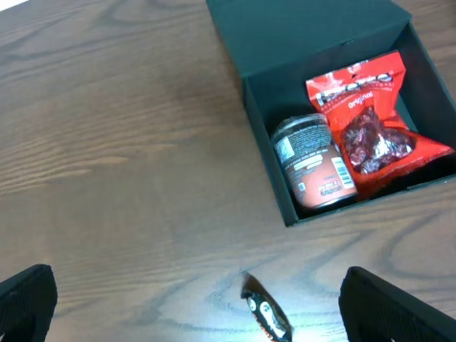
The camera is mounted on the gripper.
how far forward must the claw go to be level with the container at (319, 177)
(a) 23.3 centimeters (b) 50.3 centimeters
(a)
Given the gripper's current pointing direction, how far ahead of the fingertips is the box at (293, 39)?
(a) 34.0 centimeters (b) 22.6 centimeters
(a)
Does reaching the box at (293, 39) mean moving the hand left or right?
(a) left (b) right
(b)
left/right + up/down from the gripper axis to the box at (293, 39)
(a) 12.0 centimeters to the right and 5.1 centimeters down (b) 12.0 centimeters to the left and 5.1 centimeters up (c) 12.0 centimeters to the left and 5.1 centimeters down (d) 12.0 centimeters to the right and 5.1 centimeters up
(d)
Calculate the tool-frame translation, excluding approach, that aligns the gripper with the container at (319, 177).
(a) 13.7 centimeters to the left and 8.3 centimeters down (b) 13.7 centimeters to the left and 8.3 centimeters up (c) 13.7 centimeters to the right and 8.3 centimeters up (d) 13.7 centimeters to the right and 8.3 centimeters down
(d)
